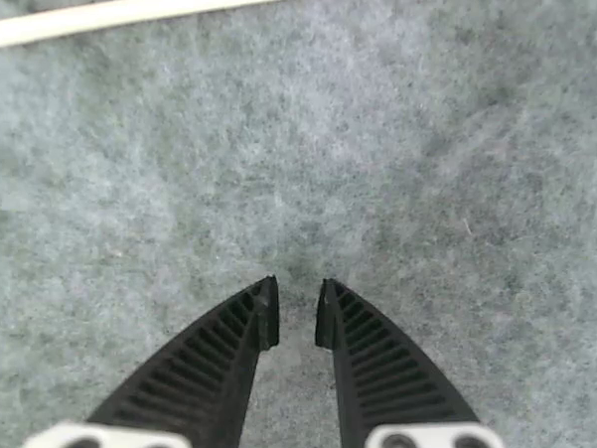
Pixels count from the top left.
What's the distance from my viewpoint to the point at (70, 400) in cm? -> 13.1 cm
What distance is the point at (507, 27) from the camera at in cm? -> 13.1 cm
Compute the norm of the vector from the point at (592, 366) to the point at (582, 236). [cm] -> 4.5 cm
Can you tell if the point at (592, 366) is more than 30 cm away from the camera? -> no
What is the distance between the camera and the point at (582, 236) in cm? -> 14.1 cm
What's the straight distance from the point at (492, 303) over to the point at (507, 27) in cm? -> 8.4 cm
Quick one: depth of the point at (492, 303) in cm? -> 14.0 cm
